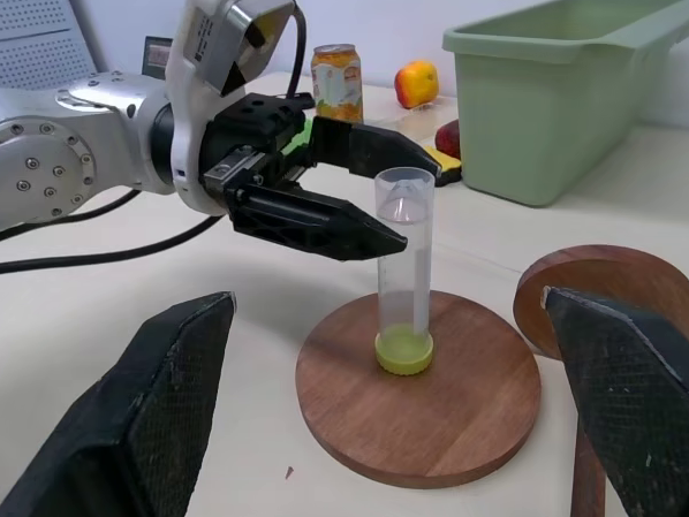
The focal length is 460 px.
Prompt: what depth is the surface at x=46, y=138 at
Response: Approx. 21.2cm.

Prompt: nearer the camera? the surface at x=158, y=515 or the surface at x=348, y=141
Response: The surface at x=158, y=515.

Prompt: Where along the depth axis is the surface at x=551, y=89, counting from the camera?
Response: Approx. 35.4cm.

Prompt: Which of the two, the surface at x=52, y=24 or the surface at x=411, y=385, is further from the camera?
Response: The surface at x=52, y=24.

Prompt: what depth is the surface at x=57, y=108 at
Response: Approx. 22.1cm.

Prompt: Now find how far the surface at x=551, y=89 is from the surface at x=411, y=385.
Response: Approx. 25.7cm.

